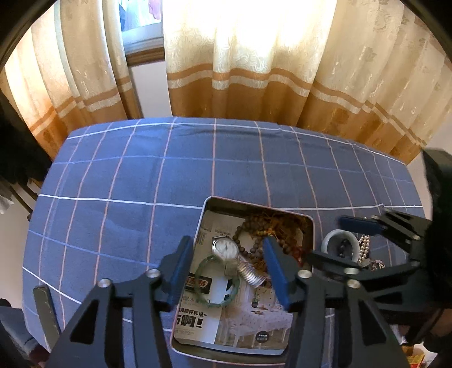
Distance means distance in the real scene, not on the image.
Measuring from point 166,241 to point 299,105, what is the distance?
69.3 cm

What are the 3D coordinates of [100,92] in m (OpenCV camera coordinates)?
(-0.464, -0.375, 0.420)

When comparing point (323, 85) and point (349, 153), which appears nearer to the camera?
point (349, 153)

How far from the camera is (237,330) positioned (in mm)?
176

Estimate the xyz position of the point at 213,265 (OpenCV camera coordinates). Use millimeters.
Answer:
(-20, 94, 216)

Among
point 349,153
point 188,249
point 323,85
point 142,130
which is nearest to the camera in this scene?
point 188,249

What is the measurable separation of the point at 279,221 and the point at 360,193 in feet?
0.76

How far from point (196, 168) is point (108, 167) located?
0.586 ft

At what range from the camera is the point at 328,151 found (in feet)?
1.12

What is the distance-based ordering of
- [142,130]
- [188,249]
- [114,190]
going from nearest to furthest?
[188,249] → [114,190] → [142,130]

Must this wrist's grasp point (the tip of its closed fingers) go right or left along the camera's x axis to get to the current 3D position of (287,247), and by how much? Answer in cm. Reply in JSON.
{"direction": "right", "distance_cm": 8.0}

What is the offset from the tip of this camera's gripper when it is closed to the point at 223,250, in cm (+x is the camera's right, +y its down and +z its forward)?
(-0.6, 3.6, 8.4)

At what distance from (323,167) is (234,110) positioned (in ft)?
1.53

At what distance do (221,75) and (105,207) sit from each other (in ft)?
1.66

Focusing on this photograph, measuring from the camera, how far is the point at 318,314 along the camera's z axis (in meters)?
0.05

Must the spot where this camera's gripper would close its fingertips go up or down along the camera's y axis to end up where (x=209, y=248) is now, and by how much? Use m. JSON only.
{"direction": "down", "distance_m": 0.038}

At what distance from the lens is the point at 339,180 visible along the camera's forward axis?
30.7 centimetres

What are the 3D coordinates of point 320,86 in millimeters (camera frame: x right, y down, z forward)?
(378, -440, 529)

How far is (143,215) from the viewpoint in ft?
0.79

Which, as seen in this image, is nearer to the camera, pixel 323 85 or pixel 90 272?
pixel 90 272

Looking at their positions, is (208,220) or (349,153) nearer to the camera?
(208,220)

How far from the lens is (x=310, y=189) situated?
0.29 metres

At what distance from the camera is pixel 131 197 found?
25.3cm

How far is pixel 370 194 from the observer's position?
297 mm

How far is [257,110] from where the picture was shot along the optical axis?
0.65 m

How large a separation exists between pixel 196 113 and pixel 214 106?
14.0 cm

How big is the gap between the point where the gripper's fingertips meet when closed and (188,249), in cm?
3.7
